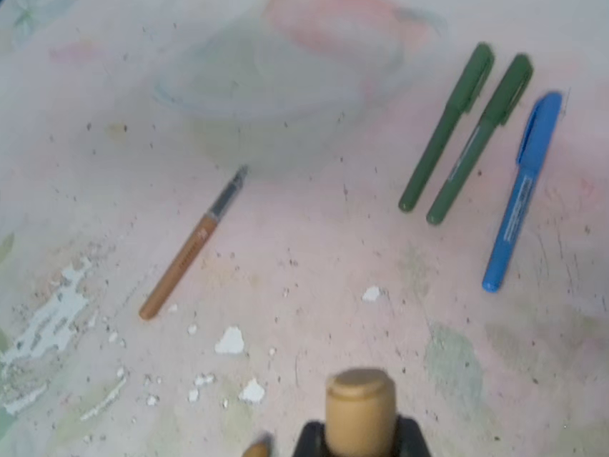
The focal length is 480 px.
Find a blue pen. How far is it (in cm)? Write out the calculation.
Location: (545, 111)
Edges: (487, 290), (552, 91)
Size in pixels = sqrt((552 - 487)^2 + (290 - 91)^2) = 209 px
Physical size: about 13.8 cm
Depth = focal length * physical size / size in pixels = 480 * 13.8 / 209 = 31.7 cm
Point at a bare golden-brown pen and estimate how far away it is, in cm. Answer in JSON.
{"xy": [207, 225], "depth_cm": 36.4}
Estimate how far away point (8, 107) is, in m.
0.503
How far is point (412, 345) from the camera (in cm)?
29.5
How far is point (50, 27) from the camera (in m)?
0.548
